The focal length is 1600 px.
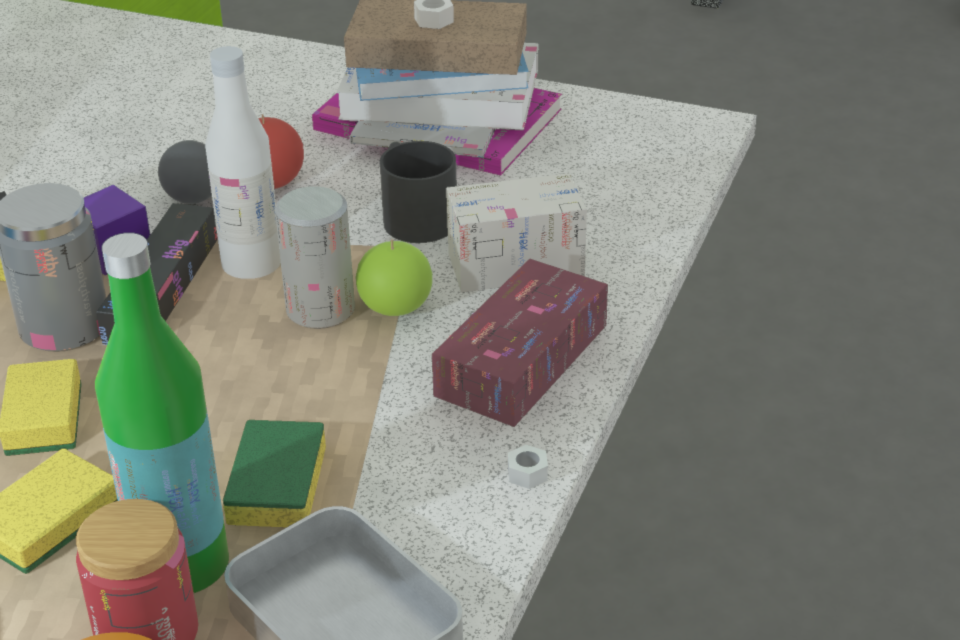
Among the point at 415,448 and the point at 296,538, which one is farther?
the point at 415,448

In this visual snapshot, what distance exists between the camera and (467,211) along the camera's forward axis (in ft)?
5.007

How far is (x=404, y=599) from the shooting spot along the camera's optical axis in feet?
4.021

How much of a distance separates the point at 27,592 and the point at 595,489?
1327 mm

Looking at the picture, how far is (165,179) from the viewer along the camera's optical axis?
1.658 metres

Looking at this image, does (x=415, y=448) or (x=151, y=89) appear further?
(x=151, y=89)

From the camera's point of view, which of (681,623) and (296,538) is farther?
(681,623)

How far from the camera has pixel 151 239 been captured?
1.569m

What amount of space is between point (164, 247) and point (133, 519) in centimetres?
46.5

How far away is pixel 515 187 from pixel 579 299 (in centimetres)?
16.0

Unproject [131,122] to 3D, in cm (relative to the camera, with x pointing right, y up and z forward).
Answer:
(-40.0, 22.7, 183.7)

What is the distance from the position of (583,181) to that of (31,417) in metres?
0.649

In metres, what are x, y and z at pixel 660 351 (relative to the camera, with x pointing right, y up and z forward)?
(0.308, -0.054, 2.733)

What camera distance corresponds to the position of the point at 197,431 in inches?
45.80

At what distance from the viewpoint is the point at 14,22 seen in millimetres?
2051

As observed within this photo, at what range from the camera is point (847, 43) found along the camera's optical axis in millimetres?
3643

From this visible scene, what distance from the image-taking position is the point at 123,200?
62.67 inches
